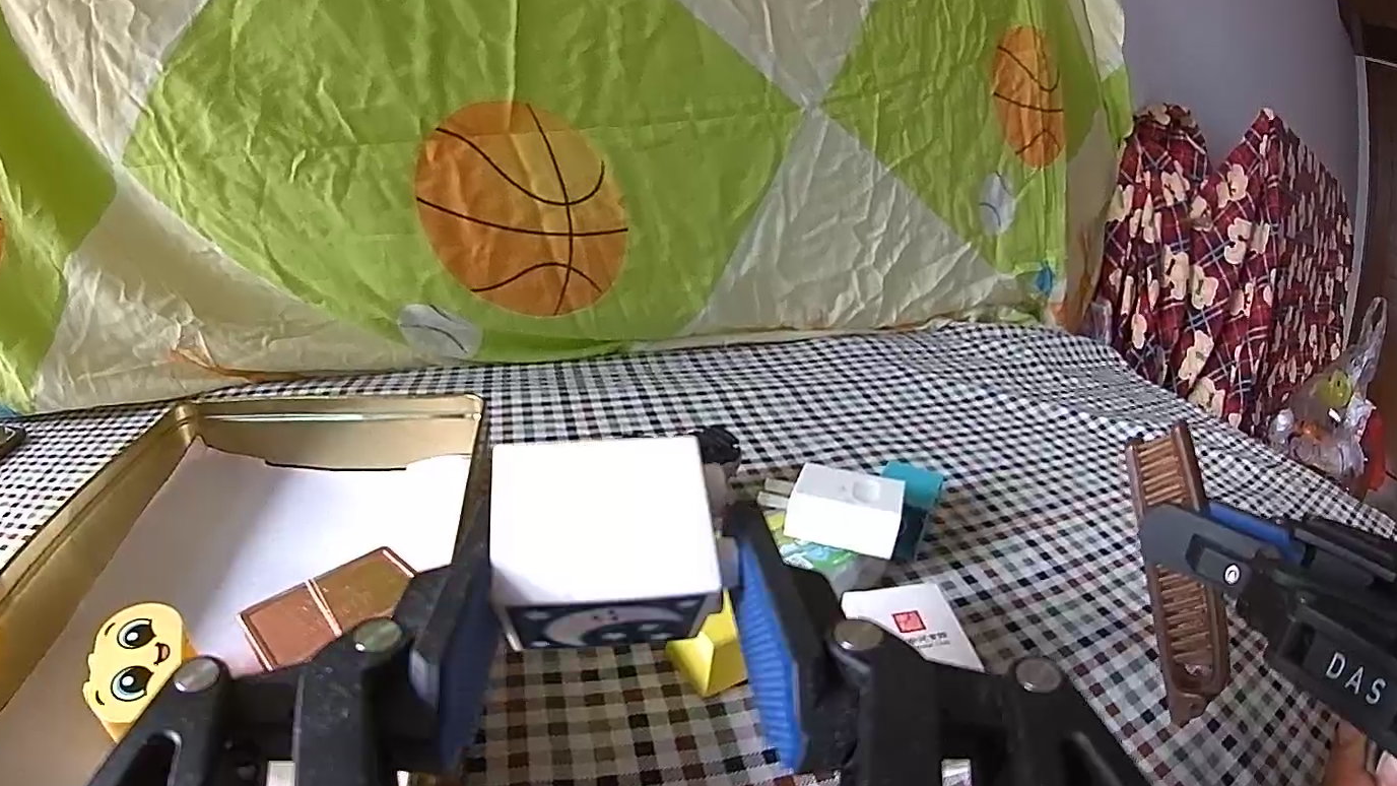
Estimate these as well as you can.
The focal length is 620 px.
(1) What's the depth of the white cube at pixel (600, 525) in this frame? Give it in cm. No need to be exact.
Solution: 10 centimeters.
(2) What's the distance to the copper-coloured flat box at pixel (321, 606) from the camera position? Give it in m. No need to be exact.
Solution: 0.20 meters.
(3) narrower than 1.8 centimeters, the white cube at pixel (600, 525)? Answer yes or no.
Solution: No.
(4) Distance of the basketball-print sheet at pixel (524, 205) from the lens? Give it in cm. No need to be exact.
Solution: 43 centimeters.
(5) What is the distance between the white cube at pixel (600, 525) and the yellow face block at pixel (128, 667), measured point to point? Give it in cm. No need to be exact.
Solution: 18 centimeters.
